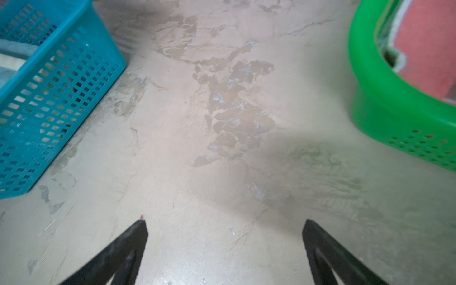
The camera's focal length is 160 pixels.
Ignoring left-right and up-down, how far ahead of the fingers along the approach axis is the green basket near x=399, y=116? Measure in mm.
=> 23 millimetres.
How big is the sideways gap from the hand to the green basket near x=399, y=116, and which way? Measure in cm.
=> Right 9.9 centimetres.
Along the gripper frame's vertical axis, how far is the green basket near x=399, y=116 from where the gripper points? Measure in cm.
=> Up 5.8 centimetres.
